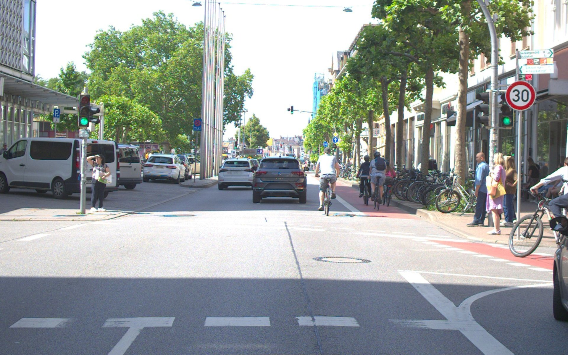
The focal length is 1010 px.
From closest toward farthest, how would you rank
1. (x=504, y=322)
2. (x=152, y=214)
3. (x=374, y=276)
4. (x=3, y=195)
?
(x=504, y=322)
(x=374, y=276)
(x=152, y=214)
(x=3, y=195)

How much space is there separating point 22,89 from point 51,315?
135 feet

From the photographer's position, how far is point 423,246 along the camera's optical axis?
17877mm

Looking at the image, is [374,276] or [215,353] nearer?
[215,353]

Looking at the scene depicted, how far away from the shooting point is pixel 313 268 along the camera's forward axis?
1378cm

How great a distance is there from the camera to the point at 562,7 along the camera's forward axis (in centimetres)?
3867

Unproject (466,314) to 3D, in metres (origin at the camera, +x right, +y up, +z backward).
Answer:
(1.88, -1.42, -10.32)

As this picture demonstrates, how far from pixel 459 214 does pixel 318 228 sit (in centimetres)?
679

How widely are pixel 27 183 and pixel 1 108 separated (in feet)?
54.5

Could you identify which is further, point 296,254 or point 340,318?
point 296,254

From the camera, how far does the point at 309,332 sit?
8854 mm

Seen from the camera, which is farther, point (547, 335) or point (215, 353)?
point (547, 335)

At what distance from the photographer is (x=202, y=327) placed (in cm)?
912

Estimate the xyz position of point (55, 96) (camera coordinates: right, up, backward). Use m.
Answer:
(-12.15, 4.13, -54.39)

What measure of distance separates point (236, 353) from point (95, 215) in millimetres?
17605

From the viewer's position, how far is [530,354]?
835 cm

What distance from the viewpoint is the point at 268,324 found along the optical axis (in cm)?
933

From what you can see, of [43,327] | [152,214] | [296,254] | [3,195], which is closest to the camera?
[43,327]

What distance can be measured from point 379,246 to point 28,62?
118ft

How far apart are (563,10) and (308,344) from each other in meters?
33.0

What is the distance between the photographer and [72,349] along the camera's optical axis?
26.8 ft

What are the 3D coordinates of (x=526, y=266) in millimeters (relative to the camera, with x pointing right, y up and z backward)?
(3694, -1381, -15306)

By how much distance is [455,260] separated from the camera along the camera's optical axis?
15.6m
